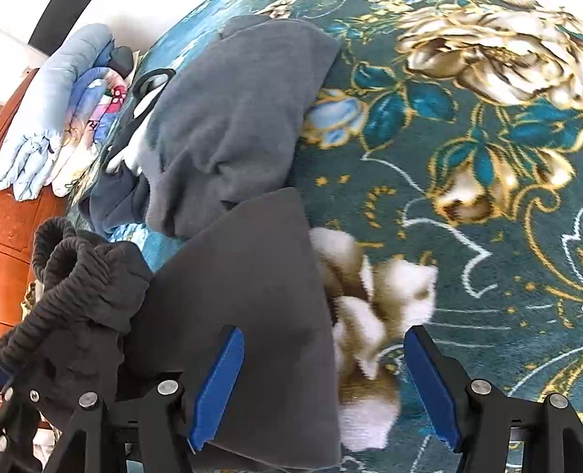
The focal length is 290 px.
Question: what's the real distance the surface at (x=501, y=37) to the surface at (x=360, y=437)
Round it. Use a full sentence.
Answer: The distance separating the surface at (x=501, y=37) and the surface at (x=360, y=437) is roughly 36 centimeters.

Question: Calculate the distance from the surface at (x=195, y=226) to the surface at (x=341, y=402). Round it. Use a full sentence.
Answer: The Euclidean distance from the surface at (x=195, y=226) to the surface at (x=341, y=402) measures 21 centimeters.

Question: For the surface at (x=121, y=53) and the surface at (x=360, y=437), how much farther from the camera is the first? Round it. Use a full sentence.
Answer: The distance from the camera to the surface at (x=121, y=53) minus the distance to the surface at (x=360, y=437) comes out to 77 centimeters.

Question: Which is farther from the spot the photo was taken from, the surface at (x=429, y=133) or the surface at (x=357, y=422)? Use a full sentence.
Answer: Of the surface at (x=429, y=133) and the surface at (x=357, y=422), the one with the larger depth is the surface at (x=429, y=133).

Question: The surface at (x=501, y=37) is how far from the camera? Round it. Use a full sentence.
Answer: Along the camera's viewing axis, the surface at (x=501, y=37) is 18 centimeters out.

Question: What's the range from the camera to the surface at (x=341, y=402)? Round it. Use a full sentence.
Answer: Along the camera's viewing axis, the surface at (x=341, y=402) is 17 centimeters out.

